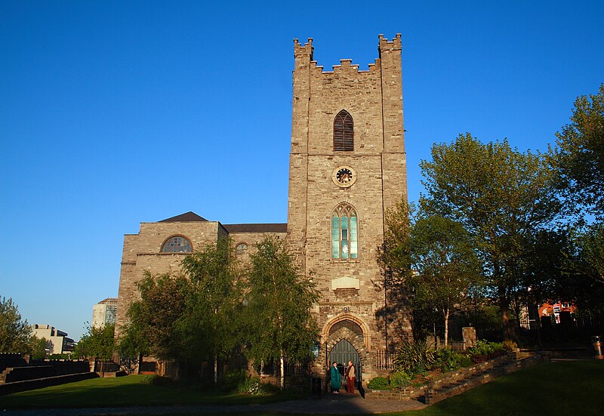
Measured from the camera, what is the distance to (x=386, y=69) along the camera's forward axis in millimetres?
32594

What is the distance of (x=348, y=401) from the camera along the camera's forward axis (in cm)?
2042

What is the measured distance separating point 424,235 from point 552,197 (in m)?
6.95

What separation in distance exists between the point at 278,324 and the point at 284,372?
10.7ft

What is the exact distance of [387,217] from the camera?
29062 mm

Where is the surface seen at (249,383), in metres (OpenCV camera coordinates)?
(-2.49, 8.30, 23.44)

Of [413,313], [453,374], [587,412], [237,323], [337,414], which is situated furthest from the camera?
[413,313]

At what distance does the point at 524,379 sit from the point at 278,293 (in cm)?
1139

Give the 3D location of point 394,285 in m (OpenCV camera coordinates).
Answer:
(5.20, 4.37, 27.83)

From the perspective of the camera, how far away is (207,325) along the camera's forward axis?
26.4m

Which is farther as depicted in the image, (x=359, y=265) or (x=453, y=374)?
(x=359, y=265)

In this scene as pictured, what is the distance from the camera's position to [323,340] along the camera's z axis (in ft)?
89.9

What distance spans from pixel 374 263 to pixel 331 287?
2.86m

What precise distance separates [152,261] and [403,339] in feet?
67.7

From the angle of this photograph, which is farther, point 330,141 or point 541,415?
point 330,141

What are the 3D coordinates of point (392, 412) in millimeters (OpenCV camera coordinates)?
(2951, 6637, 16047)

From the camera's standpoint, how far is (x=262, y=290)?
24.5m

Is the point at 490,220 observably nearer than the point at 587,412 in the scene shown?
No

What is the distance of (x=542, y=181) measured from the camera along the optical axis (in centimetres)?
2575

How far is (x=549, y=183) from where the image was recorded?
25.7 m

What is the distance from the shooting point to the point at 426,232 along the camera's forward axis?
84.0 ft

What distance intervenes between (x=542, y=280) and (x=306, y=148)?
15.4 m

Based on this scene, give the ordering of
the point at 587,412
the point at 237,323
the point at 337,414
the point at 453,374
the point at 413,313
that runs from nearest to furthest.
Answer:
the point at 587,412 → the point at 337,414 → the point at 453,374 → the point at 237,323 → the point at 413,313
